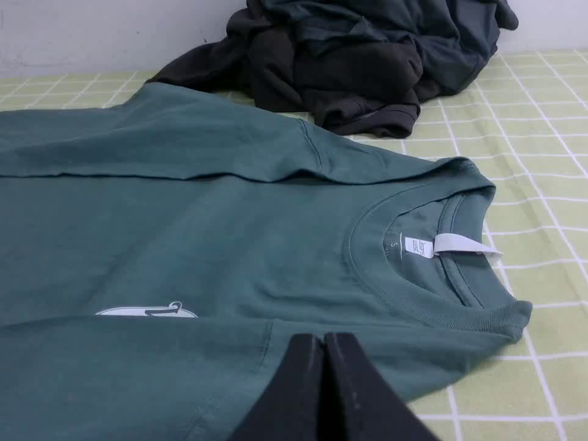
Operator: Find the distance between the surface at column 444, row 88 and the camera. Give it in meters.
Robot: 0.613 m
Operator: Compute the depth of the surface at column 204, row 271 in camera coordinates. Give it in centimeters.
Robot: 38.1 cm
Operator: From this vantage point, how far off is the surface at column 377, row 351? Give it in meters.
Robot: 0.302 m
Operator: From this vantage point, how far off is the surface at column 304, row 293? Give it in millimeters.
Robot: 355 mm
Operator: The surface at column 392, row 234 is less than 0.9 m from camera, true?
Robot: Yes
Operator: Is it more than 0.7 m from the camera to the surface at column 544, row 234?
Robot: No
